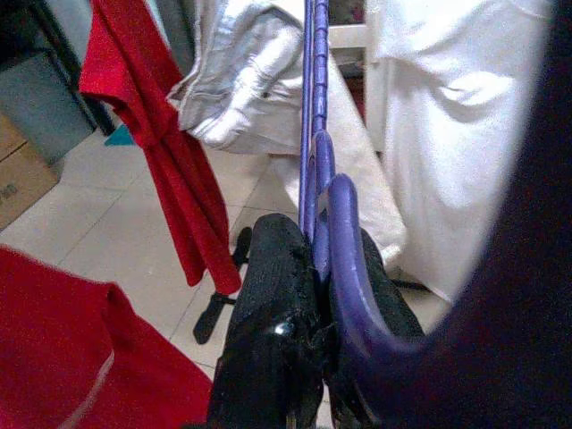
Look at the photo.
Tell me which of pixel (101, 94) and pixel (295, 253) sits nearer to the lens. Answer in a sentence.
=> Pixel (295, 253) sits closer.
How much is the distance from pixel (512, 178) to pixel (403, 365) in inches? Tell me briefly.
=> Roughly 1.6 inches in a straight line.
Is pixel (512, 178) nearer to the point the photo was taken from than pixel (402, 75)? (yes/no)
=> yes
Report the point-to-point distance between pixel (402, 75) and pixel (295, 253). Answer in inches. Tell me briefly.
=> roughly 19.6 inches
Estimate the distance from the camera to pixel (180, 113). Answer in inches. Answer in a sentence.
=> The depth is 19.9 inches.
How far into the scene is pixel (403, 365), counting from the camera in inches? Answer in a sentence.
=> That's 2.7 inches.
